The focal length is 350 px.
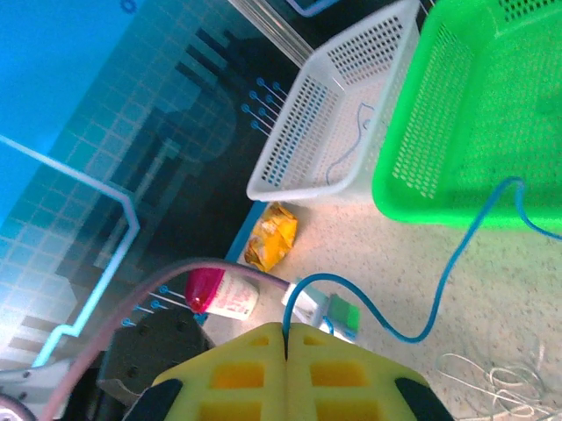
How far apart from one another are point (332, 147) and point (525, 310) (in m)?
0.43

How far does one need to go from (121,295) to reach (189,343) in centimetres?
56.8

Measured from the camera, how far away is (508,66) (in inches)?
17.52

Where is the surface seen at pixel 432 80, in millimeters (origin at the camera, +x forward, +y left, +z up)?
(444, -195, 174)

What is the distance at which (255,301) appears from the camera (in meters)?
0.62

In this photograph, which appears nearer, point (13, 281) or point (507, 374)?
point (507, 374)

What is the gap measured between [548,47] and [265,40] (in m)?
0.56

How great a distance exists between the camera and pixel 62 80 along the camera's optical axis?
23.99 inches

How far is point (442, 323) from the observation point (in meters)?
0.36

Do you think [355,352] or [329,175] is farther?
[329,175]

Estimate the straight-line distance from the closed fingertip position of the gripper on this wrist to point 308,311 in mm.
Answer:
150

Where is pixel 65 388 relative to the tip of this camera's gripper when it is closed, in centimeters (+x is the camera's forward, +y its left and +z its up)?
(17.2, 17.0, -10.1)

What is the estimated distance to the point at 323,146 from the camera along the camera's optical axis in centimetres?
68.5

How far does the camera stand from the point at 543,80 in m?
0.40

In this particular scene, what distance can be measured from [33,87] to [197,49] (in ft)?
1.02

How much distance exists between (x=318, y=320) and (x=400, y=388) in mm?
164

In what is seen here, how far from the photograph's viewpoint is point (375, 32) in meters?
0.59

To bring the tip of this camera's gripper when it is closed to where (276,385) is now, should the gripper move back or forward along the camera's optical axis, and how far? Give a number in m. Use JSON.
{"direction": "back", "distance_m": 0.031}

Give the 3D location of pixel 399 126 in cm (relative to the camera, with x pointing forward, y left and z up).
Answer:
(41.4, -14.1, 10.6)

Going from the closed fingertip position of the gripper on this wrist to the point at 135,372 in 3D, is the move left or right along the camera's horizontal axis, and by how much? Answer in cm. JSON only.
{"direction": "left", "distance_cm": 9.3}

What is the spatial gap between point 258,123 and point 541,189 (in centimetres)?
59.6

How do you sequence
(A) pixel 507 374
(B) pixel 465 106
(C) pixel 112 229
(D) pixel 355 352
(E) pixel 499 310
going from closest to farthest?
1. (D) pixel 355 352
2. (A) pixel 507 374
3. (E) pixel 499 310
4. (B) pixel 465 106
5. (C) pixel 112 229

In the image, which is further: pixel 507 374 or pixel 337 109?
pixel 337 109

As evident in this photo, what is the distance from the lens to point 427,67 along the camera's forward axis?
44.2 centimetres

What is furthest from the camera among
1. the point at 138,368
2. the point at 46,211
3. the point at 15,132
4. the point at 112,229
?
the point at 112,229

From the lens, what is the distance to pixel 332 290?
497 mm

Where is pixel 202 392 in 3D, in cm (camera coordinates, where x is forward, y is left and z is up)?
(6.0, 1.4, -3.2)
